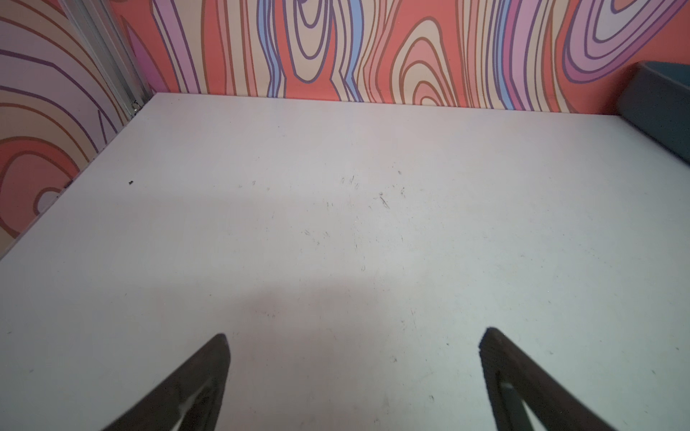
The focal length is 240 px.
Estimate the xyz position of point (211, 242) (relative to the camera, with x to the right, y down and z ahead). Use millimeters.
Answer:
(-116, 24, 207)

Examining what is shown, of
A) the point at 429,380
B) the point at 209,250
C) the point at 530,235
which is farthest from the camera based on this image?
the point at 530,235

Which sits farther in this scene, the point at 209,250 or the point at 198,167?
the point at 198,167

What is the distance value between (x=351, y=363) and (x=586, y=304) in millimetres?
198

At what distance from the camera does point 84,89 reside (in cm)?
31.1

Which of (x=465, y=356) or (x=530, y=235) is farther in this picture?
(x=530, y=235)

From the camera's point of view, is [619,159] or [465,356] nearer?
[465,356]

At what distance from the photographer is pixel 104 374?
0.145m

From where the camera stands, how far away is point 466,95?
0.443 meters

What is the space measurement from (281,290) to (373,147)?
8.18 inches

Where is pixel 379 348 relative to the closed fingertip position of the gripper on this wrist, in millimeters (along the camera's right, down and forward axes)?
(22, 37, 69)

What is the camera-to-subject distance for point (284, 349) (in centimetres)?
16.0

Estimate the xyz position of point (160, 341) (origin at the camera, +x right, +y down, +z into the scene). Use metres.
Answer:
(-0.122, 0.080, 0.158)

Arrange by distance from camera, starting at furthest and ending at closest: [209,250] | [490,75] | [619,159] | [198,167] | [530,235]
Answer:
[490,75]
[619,159]
[198,167]
[530,235]
[209,250]

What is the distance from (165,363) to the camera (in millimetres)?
150

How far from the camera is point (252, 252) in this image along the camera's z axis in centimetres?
20.3

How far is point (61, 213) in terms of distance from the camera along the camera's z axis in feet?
0.706

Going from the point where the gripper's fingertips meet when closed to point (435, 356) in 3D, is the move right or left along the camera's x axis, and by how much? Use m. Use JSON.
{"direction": "right", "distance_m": 0.061}

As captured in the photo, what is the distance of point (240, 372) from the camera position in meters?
0.150

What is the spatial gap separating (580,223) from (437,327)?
20.9cm

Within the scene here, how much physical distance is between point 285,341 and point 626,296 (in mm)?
282

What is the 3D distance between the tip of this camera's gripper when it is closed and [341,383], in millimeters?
74

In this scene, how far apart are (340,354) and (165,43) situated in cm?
45.9

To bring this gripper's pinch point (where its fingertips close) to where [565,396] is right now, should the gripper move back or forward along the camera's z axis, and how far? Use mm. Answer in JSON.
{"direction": "back", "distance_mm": 31}

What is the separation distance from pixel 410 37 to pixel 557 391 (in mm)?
433

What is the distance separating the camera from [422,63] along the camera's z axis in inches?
15.77

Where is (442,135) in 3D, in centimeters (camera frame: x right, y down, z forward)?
(14.0, -10.4, 34.9)
